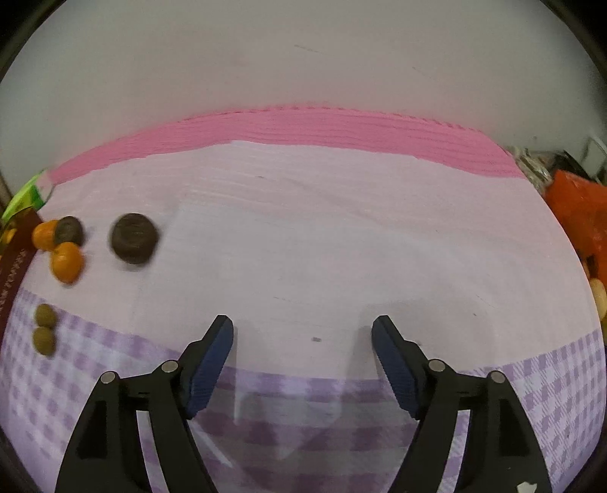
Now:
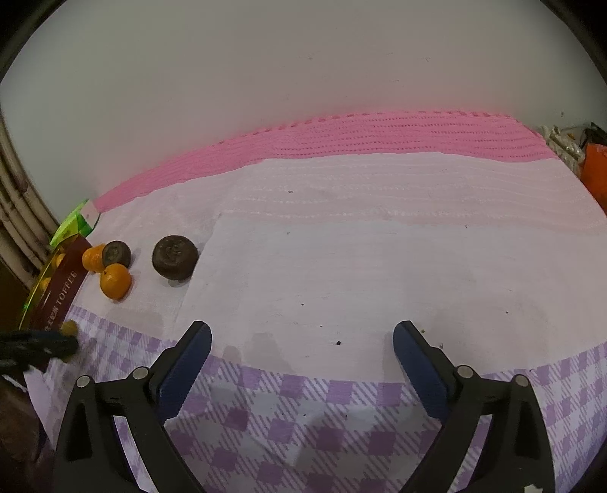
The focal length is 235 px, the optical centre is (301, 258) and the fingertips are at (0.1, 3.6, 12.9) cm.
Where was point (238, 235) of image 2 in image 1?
[206, 218]
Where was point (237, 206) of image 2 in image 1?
[205, 187]
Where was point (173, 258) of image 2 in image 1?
[133, 239]
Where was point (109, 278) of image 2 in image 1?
[60, 258]
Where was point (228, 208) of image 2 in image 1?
[195, 188]
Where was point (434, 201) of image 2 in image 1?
[407, 204]
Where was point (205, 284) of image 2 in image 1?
[169, 271]
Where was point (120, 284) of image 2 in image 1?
[71, 265]
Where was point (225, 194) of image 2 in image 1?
[191, 173]
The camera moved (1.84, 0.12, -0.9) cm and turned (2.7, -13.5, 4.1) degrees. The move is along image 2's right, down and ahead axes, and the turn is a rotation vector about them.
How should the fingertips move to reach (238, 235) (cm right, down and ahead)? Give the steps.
Match in image 1: (206, 218)
Lens distortion: too large to triangulate
Depth ≈ 19.3 cm
Right of the camera = (x - centre x) · depth / focal length = (238 - 301) · 19.3 / 235 = -5.2 cm
Down from the camera = (y - centre y) · depth / focal length = (235 - 258) · 19.3 / 235 = -1.9 cm
Offset = (right, down, depth) - fingertips = (-5.2, -1.9, 19.3) - (0.1, 3.6, 12.9) = (-5.3, -5.5, 6.4) cm
If I closed now, would that point be between the fingertips? no
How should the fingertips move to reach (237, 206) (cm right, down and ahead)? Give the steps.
Match in image 1: (205, 187)
Lens distortion: too large to triangulate
Depth ≈ 22.0 cm
Right of the camera ≈ -6.3 cm
Down from the camera ≈ -5.1 cm
Offset = (right, down, depth) - fingertips = (-6.3, -5.1, 22.0) - (0.1, 3.6, 12.9) = (-6.4, -8.7, 9.1) cm
If I closed now, would that point be between the fingertips? no
